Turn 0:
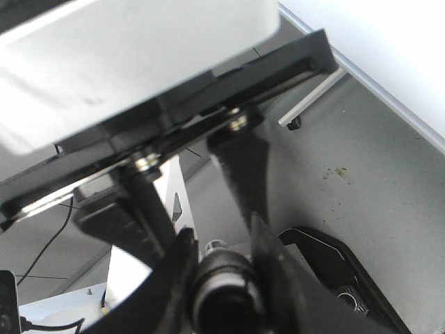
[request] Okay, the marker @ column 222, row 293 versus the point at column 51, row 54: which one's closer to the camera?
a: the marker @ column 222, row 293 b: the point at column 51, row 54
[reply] b
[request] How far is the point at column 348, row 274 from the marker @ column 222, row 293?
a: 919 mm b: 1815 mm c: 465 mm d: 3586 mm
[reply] a
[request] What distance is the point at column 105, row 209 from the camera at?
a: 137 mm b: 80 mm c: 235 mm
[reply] a
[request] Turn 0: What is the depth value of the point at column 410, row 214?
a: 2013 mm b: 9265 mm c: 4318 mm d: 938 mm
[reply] d
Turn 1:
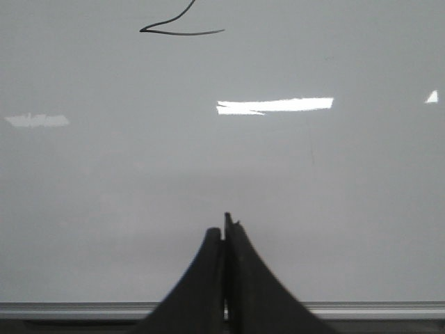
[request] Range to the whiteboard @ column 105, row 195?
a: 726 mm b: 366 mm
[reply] b
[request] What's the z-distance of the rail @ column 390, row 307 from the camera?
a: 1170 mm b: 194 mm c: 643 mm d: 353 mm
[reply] d
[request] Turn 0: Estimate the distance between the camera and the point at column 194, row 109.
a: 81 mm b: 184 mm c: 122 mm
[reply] c
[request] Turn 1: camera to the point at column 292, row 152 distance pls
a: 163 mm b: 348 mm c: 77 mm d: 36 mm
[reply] b
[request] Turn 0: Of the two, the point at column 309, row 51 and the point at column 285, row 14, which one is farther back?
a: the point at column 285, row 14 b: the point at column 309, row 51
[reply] a
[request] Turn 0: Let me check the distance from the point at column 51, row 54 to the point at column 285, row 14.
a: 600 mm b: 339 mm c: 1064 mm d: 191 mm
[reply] a
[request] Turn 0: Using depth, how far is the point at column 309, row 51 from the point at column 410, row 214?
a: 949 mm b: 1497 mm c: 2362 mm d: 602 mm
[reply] a
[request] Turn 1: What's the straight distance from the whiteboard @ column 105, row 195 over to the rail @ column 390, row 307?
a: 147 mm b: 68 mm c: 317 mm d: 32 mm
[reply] c
